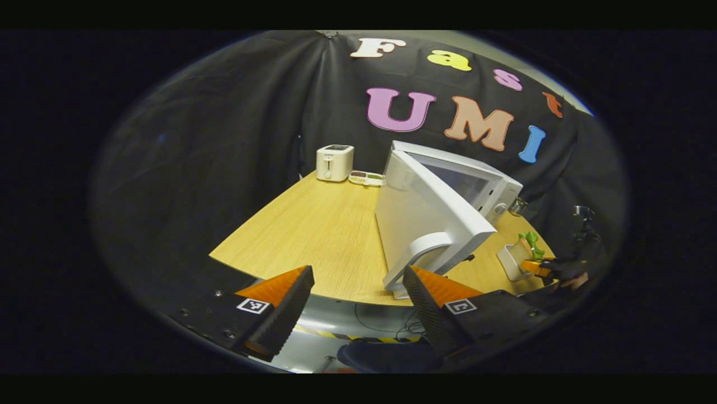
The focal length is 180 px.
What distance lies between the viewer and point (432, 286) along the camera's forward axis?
0.340 ft

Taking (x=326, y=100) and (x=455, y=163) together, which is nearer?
(x=455, y=163)

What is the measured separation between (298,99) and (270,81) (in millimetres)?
202

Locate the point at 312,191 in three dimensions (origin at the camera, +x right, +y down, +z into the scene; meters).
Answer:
(-0.169, -0.059, 0.638)

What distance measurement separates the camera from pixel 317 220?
47.7cm

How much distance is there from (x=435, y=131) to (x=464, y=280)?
0.704 m

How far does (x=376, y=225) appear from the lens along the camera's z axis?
49.6 cm

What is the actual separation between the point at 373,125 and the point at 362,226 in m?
0.555

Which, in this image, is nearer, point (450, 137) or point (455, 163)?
point (455, 163)

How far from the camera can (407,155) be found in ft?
1.187

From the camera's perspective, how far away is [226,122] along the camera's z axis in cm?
41.6

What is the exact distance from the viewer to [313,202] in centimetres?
56.4

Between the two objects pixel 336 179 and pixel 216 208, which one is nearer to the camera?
pixel 216 208

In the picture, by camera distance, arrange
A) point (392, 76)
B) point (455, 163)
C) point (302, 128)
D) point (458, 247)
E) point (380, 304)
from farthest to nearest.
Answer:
point (302, 128) > point (392, 76) > point (455, 163) > point (380, 304) > point (458, 247)

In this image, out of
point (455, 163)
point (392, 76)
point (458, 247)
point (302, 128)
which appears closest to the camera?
point (458, 247)

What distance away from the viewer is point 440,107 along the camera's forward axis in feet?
2.078

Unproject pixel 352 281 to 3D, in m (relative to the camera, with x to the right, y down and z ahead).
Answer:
(-0.011, 0.163, 0.307)

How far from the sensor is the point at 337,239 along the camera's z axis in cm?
41.8

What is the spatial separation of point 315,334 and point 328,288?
2.596 ft

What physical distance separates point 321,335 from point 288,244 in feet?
2.585

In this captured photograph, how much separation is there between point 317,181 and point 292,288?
0.669 m

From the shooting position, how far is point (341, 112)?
73.2 cm

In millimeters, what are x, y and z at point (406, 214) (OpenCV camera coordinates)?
(80, 17, 286)
